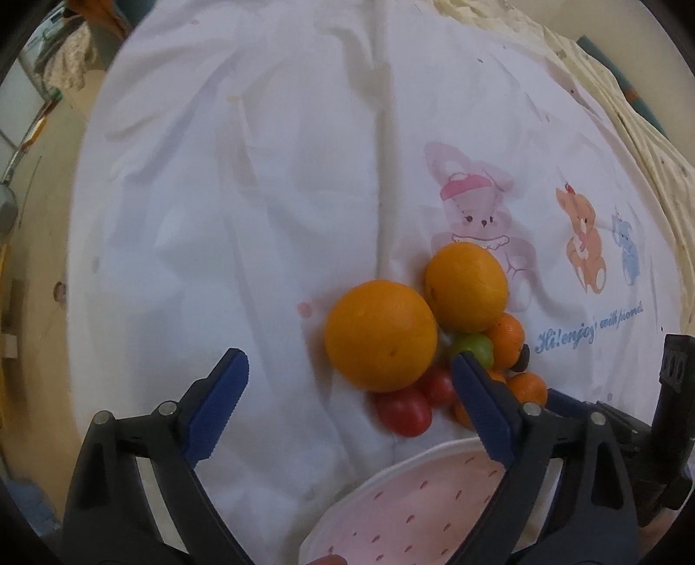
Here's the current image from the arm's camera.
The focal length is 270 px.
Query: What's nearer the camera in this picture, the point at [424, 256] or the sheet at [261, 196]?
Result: the sheet at [261, 196]
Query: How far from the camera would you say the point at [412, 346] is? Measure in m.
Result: 0.131 m
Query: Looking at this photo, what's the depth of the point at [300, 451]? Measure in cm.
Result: 13.4 cm
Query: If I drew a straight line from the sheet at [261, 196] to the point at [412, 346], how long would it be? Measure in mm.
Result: 127 mm
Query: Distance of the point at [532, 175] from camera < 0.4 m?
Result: yes
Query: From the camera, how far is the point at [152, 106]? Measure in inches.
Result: 5.4 in
